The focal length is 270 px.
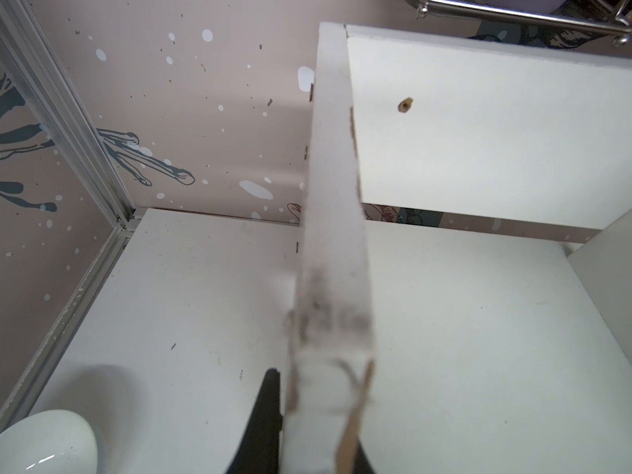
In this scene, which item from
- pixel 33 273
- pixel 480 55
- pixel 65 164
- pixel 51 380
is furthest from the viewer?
pixel 65 164

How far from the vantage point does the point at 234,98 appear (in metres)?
0.38

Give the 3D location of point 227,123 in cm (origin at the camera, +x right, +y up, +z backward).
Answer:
(-13.7, 16.5, -40.1)

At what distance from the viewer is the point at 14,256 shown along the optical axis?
0.33 meters

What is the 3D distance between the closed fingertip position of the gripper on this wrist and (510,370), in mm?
130

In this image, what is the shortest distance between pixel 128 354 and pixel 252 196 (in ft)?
0.99

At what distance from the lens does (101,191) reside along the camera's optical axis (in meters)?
0.45

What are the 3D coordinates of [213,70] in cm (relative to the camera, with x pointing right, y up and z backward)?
(-14.0, 21.2, -34.8)

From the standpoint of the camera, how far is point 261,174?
469mm

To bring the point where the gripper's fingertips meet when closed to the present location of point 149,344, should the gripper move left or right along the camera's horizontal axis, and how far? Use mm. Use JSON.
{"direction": "left", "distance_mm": 227}

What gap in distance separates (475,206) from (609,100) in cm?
7.4

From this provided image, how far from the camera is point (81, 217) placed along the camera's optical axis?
43.4cm

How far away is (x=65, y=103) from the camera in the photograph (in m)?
0.35

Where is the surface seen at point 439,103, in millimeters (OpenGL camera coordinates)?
(61, 63, -135)

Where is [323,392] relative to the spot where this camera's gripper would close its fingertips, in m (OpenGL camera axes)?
(0.006, 0.023, 0.050)

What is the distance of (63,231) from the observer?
400 mm

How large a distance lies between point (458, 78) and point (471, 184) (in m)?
0.07

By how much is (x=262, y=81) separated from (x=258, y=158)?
11.8 centimetres

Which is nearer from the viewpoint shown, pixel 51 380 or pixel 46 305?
pixel 51 380

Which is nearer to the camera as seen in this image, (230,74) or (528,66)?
(528,66)

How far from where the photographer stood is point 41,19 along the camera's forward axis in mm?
300

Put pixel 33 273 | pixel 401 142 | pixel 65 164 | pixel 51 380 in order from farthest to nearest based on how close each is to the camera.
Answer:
pixel 65 164 > pixel 33 273 > pixel 51 380 > pixel 401 142

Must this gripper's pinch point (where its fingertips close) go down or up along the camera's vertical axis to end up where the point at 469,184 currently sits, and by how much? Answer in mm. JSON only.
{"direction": "up", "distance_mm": 79}

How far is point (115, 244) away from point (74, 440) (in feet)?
0.99

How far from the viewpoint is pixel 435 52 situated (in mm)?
121

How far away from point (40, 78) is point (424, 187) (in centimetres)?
48.3

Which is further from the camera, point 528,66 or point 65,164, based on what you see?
point 65,164
